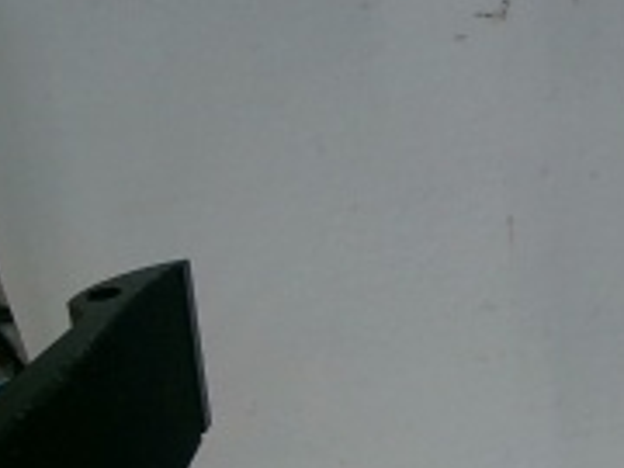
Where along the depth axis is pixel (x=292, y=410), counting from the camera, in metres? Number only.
0.389
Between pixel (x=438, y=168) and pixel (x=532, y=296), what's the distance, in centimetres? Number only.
7.8
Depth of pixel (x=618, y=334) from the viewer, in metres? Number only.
0.352
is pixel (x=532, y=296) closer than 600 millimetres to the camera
Yes
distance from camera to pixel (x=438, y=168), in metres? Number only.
0.337
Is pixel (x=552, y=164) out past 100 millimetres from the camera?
Yes
